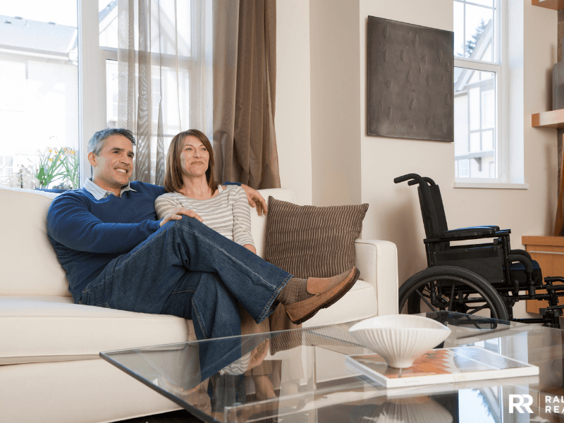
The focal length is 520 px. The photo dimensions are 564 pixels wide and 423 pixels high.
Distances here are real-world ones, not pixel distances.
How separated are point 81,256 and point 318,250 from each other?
0.96 m

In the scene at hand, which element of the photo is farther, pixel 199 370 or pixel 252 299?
pixel 252 299

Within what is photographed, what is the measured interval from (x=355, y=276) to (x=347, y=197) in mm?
1459

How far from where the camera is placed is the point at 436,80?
3.18 metres

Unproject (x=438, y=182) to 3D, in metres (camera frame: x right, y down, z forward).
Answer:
(0.98, -0.18, 3.25)

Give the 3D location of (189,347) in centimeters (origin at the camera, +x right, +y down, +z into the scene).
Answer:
(-21, 31, 118)

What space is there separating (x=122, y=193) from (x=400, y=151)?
1656 millimetres

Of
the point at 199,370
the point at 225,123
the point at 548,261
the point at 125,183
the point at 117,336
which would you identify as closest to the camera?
the point at 199,370

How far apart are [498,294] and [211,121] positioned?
5.51 feet

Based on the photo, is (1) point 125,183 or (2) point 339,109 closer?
(1) point 125,183

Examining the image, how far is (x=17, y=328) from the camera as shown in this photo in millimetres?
1483

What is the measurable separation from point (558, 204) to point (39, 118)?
129 inches

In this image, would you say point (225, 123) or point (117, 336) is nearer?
point (117, 336)

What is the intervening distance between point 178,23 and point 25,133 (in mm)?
975

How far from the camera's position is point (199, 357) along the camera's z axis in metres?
1.10

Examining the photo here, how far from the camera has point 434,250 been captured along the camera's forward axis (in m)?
2.55

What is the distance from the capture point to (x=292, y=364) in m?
1.08

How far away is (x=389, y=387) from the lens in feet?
3.02

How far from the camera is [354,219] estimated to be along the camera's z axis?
2.32 meters

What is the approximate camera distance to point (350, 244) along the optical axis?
226cm

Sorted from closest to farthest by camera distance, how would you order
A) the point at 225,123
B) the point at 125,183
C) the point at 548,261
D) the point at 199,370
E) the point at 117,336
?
the point at 199,370
the point at 117,336
the point at 125,183
the point at 225,123
the point at 548,261

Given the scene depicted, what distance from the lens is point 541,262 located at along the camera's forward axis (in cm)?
345

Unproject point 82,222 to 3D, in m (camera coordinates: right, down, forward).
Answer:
(-0.73, 0.04, 1.91)
